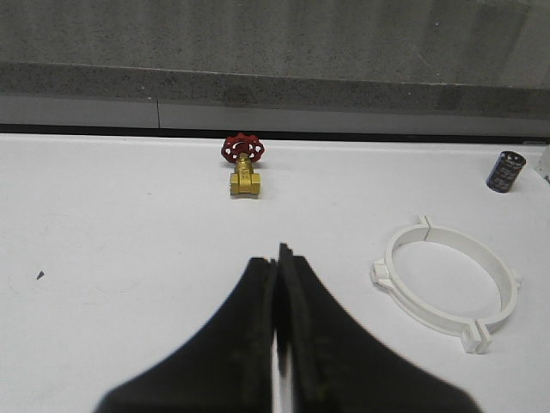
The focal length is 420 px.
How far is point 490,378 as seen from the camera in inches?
13.61

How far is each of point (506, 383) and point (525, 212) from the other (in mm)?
247

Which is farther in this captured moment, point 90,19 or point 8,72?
point 90,19

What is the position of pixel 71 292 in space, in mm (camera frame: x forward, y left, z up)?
(369, 177, -91)

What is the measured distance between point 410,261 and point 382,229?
0.161 feet

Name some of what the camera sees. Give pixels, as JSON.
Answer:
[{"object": "ring", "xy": [449, 282]}]

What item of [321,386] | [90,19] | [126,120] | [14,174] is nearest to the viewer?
[321,386]

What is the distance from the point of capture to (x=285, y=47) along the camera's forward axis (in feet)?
1.97

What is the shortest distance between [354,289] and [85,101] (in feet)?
1.31

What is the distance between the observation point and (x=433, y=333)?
37.4 cm

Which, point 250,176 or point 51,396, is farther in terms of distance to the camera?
point 250,176

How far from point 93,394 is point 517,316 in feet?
1.21

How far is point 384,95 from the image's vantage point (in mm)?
551

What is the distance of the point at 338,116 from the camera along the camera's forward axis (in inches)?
23.17

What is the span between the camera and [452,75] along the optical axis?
0.58 m

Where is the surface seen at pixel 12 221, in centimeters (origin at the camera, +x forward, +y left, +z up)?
(42.6, 26.4, -3.4)

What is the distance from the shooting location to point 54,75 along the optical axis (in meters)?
0.49

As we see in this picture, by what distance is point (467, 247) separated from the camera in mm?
451
